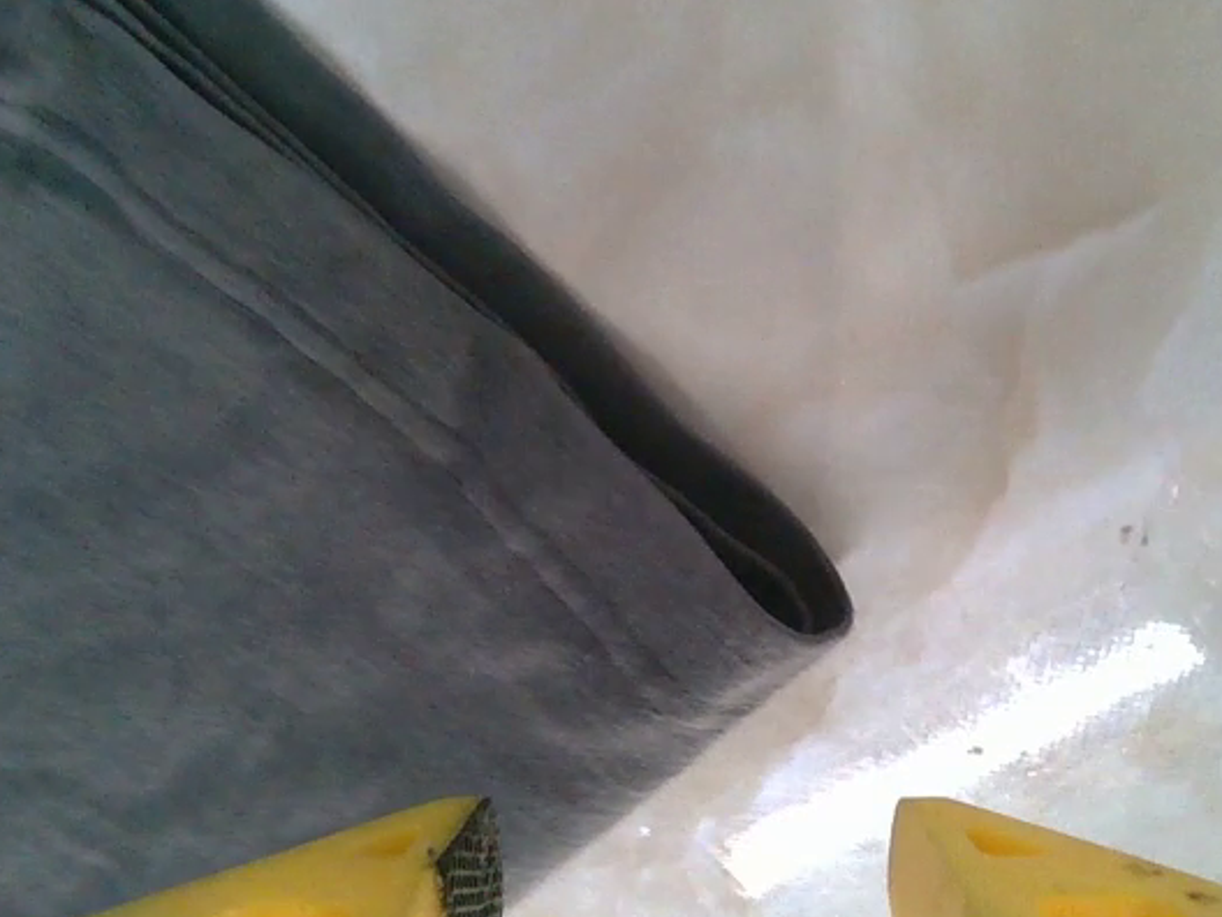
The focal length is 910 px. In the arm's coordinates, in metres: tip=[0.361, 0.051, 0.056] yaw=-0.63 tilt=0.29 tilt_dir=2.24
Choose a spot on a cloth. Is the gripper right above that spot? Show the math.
Cloth: pixel (329, 533)
Spot straight below the gripper: (765, 660)
Gap right in the image ≈ -0.073 m
Gap up in the image ≈ 0.009 m
Image right, in the arm's axes = (cos(yaw), sin(yaw)) = (cos(-0.63), sin(-0.63)) = (0.808, -0.589)
Image up, in the arm's axes = (-sin(yaw), cos(yaw)) = (0.589, 0.808)
Move = gap right · image right + gap up · image up = -0.073 · (0.808, -0.589) + 0.009 · (0.589, 0.808) = (-0.054, 0.050) m
Goal = tip + move = (0.361, 0.051) + (-0.054, 0.050) = (0.307, 0.101) m
Distance to move = √((-0.054)² + 0.050²) = 0.074 m
Lined up (within 0.02 m)? 0.074 ≥ 0.02, so no
